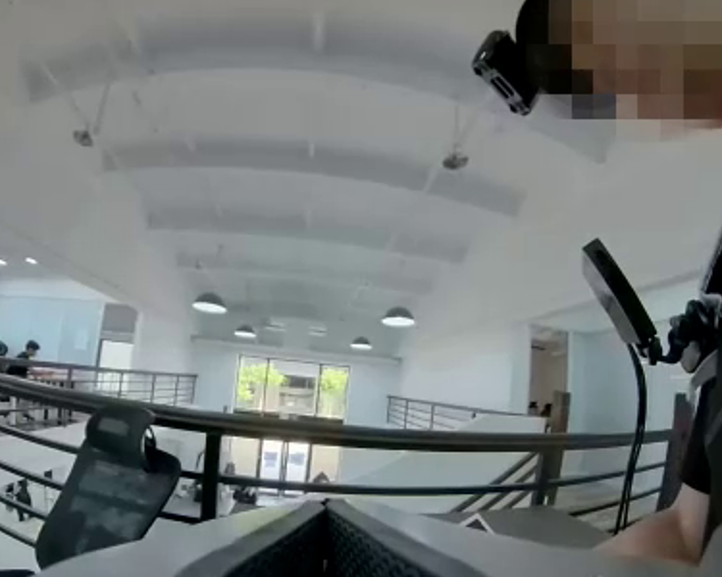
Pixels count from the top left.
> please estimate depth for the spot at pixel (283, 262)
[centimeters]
630.8 cm
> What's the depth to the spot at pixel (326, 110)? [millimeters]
2942 mm
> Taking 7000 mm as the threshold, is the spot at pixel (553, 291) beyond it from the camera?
no
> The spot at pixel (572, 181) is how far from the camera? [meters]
3.142 m
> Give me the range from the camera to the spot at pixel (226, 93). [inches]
104.4 in
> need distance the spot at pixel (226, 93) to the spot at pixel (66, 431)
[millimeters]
4943 mm
